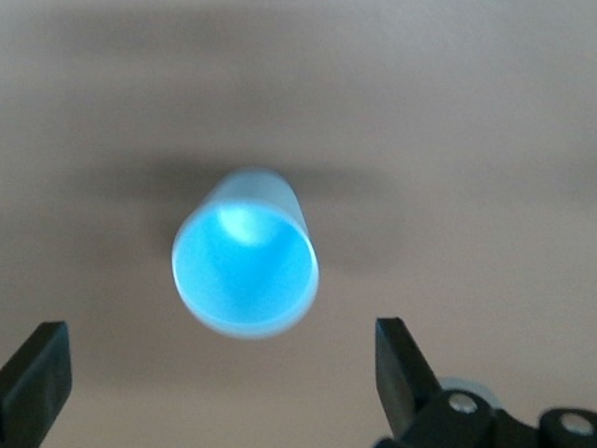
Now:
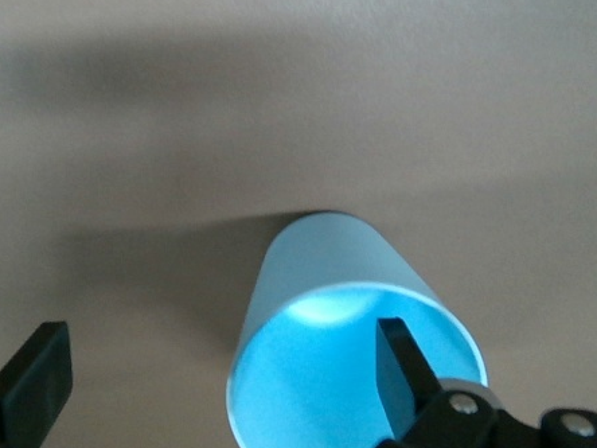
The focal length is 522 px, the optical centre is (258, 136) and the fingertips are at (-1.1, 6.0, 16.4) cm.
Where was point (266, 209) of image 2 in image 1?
[217, 158]
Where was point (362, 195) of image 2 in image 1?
[280, 159]
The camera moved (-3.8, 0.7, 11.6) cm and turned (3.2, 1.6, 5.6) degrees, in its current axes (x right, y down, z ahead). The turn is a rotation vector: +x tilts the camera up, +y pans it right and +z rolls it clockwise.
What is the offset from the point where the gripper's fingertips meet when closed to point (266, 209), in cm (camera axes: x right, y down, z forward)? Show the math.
Same point in image 1: (217, 158)
Lens distortion: small
With the camera's turn undone = (217, 158) rotated by (-3.2, -1.6, -5.6) degrees = (206, 192)
Parallax in x = 206 - 266 = -60 px
Pixels from centre = 206 - 258 = -52 px
Depth = (focal length × move right - pixels from centre × move ahead) / parallax = (522 × (-3.8) - (-52) × 11.6) / (-60) = (-1983.6 - (-603.2)) / (-60) = -1380.4 / (-60) = 23.0 cm
Right of the camera = (x - centre x) × depth / focal length = (266 - 258) × 23.0 / 522 = 0.4 cm
Down from the camera = (y - centre y) × depth / focal length = (209 - 136) × 23.0 / 522 = 3.2 cm
From the fingertips = (right, down, depth) - fingertips = (0.4, 3.2, 23.0) - (-1.1, 6.0, 16.4) = (1.5, -2.8, 6.6) cm
Between the fingers? no
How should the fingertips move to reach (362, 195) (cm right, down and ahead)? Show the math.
Same point in image 1: (280, 159)
Lens distortion: small
With the camera's turn undone = (280, 159) rotated by (-3.2, -1.6, -5.6) degrees = (269, 187)
Parallax in x = 269 - 362 = -93 px
Pixels from centre = 269 - 258 = 11 px
Depth = (focal length × move right - pixels from centre × move ahead) / parallax = (522 × (-3.8) - 11 × 11.6) / (-93) = (-1983.6 - 127.6) / (-93) = -2111.2 / (-93) = 22.7 cm
Right of the camera = (x - centre x) × depth / focal length = (362 - 258) × 22.7 / 522 = 4.5 cm
Down from the camera = (y - centre y) × depth / focal length = (195 - 136) × 22.7 / 522 = 2.6 cm
From the fingertips = (right, down, depth) - fingertips = (4.5, 2.6, 22.7) - (-1.1, 6.0, 16.4) = (5.6, -3.4, 6.3) cm
Between the fingers? no
